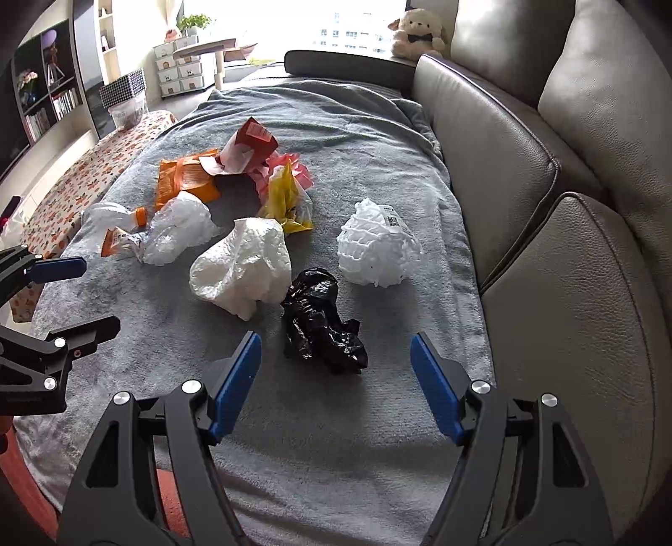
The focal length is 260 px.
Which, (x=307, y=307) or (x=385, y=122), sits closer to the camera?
(x=307, y=307)

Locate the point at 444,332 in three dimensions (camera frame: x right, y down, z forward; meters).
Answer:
(0.123, 0.070, 0.267)

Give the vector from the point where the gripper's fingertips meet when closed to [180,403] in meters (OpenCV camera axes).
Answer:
(-0.050, 0.006, -0.066)

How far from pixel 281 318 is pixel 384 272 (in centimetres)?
12.3

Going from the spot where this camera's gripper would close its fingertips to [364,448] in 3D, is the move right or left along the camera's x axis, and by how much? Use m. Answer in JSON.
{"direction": "right", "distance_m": 0.025}

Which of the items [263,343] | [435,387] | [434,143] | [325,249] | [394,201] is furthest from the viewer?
[434,143]

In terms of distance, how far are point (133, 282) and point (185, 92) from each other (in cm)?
317.2

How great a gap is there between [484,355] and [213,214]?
0.424 meters

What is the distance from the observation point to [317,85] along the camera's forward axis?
24.87 inches

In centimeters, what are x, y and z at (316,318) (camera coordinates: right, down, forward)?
(-1.7, 4.3, 22.9)

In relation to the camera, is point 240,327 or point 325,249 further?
point 325,249

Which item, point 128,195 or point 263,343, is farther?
point 128,195

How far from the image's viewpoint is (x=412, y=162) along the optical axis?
47.6 cm

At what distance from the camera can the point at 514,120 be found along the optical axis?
0.245 meters

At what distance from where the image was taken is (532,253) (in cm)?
22.2

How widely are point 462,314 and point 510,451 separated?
0.598 feet

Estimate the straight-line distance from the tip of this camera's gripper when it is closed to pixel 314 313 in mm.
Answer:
106

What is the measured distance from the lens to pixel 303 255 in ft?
1.077

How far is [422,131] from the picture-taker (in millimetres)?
556

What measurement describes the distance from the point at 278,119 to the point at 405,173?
328mm

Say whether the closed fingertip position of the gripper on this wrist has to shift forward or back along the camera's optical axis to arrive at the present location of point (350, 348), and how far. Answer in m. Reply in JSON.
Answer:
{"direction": "forward", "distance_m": 0.090}

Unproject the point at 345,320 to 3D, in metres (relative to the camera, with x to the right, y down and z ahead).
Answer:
(0.010, 0.054, 0.278)

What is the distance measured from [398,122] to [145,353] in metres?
0.690

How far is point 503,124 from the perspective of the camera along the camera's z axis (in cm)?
26.6

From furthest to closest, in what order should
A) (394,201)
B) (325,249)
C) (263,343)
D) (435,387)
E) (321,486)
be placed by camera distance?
(394,201) > (325,249) > (263,343) > (321,486) > (435,387)

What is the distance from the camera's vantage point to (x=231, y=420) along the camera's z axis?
0.239ft

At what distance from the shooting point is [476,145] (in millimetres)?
349
